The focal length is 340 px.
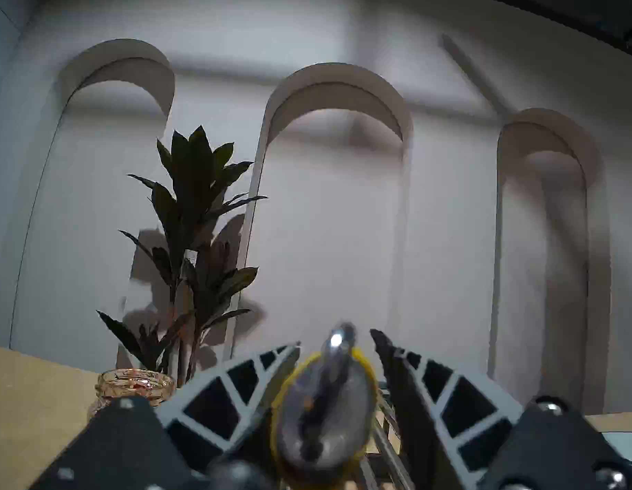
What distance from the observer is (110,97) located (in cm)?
191.5

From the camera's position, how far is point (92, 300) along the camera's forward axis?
1.710m

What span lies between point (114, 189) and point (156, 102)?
22.10 inches

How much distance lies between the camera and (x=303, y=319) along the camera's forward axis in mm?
1762

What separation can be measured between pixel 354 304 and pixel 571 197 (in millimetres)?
1598

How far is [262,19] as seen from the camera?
1.837 meters

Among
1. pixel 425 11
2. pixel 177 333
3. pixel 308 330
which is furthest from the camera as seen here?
pixel 425 11

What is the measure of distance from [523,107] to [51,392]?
234.9 cm

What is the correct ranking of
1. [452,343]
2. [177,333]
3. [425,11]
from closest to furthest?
[177,333], [452,343], [425,11]

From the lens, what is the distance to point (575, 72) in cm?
188.9

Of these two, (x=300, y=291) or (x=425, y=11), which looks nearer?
(x=300, y=291)

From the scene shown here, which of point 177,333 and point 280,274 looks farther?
point 280,274

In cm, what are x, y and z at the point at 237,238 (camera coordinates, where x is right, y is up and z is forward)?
(-37.8, 3.3, 161.6)

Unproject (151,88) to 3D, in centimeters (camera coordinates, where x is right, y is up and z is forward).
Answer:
(-98.3, 92.9, 193.0)

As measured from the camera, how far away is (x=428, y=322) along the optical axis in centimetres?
158.7

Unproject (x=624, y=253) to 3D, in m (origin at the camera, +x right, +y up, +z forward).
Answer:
(1.847, -0.047, 1.676)

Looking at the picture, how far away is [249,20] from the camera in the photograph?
72.14 inches

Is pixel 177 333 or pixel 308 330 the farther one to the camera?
pixel 308 330

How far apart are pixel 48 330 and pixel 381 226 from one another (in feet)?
6.252

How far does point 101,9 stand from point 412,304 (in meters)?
2.534

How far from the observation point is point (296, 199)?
6.125 feet

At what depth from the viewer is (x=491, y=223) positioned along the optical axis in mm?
1681

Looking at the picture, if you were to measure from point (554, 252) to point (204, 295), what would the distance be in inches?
78.74
